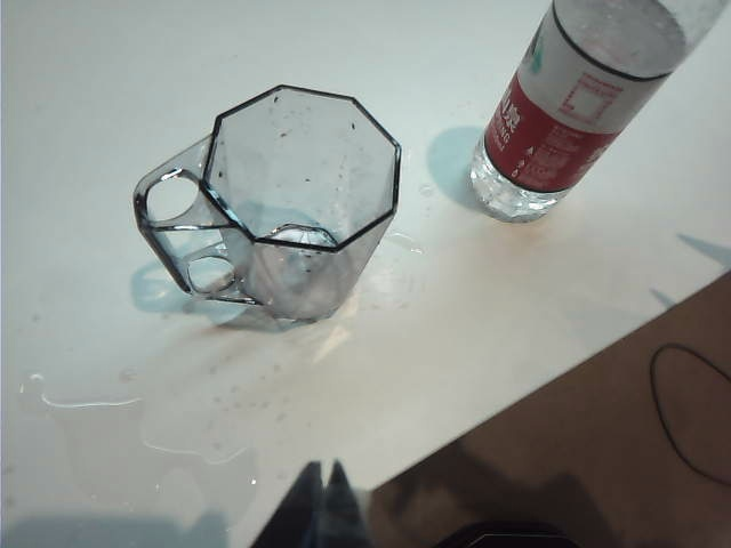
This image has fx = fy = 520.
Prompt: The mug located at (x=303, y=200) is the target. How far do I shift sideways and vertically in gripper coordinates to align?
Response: Left by 3cm, down by 3cm.

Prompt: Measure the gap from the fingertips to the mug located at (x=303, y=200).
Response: Around 22cm.

